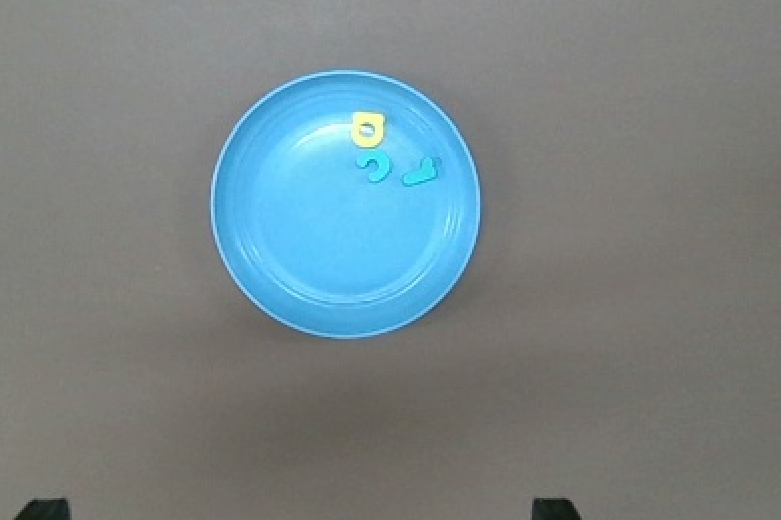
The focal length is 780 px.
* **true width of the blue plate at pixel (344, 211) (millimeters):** 196
